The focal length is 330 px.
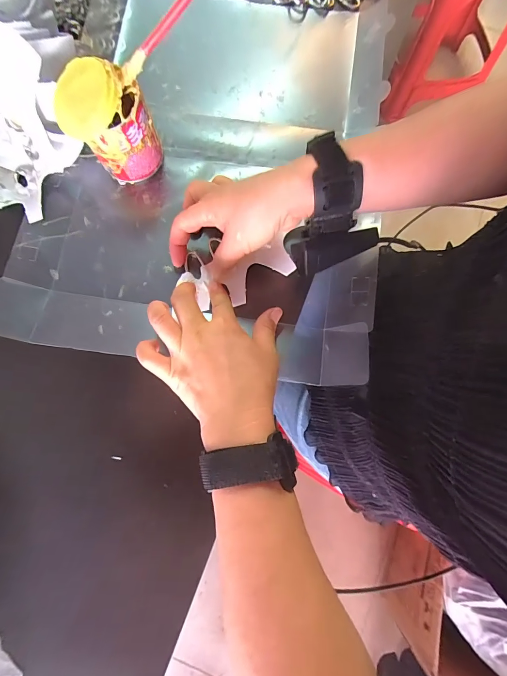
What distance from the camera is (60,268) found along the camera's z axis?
327mm

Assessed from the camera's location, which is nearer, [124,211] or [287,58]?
[124,211]

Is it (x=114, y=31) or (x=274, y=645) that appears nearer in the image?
(x=274, y=645)

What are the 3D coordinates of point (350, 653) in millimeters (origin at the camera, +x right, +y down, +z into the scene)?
(50, 164, 170)

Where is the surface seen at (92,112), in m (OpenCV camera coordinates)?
(-0.133, -0.187, 0.270)

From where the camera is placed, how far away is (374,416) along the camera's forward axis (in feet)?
0.874

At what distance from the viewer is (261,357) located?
0.818ft

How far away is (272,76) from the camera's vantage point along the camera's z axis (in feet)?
1.193

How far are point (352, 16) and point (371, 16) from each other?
22mm

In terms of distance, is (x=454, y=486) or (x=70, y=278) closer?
(x=454, y=486)

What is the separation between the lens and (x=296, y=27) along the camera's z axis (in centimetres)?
38.9

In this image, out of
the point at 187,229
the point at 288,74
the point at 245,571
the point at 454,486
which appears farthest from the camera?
the point at 288,74

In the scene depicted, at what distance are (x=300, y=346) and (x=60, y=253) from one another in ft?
0.844

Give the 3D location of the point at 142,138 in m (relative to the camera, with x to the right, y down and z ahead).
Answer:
(-0.102, -0.183, 0.300)

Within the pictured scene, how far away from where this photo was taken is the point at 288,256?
0.319 m

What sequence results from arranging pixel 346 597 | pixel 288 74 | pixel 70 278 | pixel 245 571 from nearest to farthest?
pixel 245 571 → pixel 70 278 → pixel 288 74 → pixel 346 597

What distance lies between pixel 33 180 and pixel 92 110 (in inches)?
4.57

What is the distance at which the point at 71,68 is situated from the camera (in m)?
0.270

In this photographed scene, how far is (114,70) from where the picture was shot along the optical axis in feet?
0.885

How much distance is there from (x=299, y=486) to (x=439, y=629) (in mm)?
430

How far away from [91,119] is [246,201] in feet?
0.491

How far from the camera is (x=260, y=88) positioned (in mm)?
362

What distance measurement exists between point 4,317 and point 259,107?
337 mm
